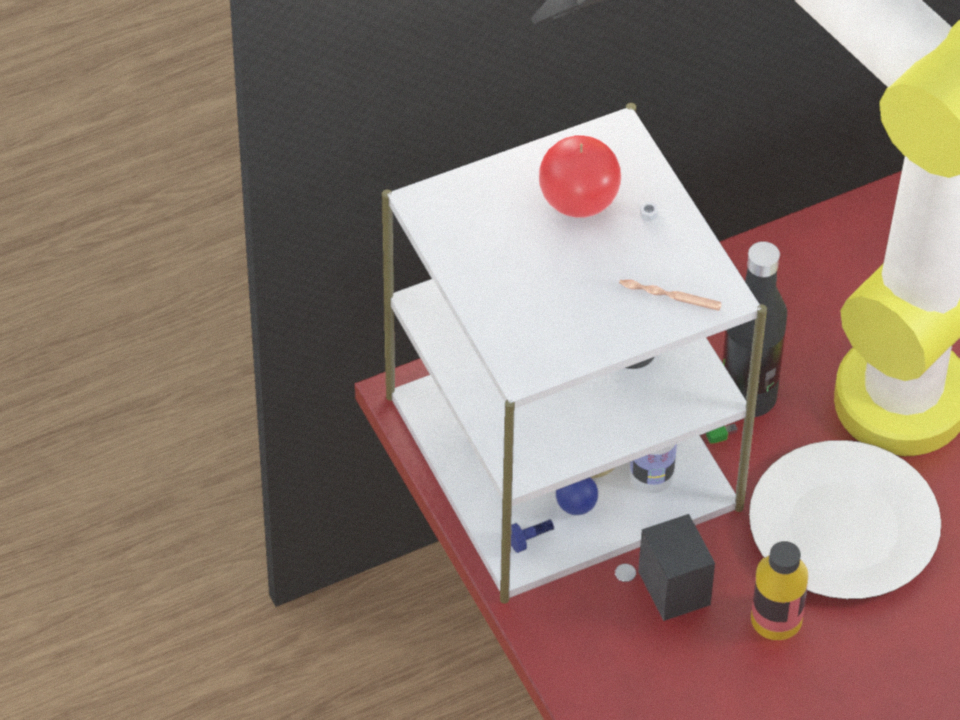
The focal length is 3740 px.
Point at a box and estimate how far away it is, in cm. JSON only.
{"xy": [676, 567], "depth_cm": 360.6}
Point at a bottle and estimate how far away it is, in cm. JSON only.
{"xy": [774, 330], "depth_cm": 369.8}
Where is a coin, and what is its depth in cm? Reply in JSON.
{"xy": [625, 573], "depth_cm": 369.0}
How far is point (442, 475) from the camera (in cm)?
374.6
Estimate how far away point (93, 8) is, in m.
5.133
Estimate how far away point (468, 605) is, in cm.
455.4
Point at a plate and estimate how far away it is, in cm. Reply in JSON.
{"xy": [848, 517], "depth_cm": 373.0}
